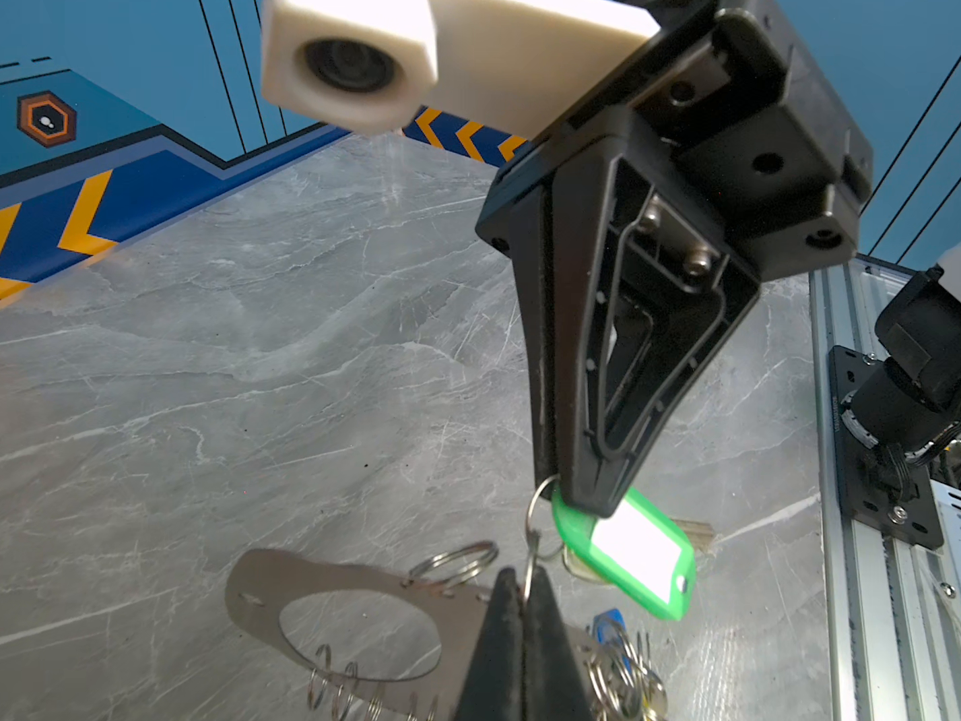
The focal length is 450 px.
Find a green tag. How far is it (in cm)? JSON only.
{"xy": [635, 548], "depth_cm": 11.7}
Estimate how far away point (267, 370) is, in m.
0.389
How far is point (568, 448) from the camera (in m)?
0.107
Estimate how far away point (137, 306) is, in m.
0.423
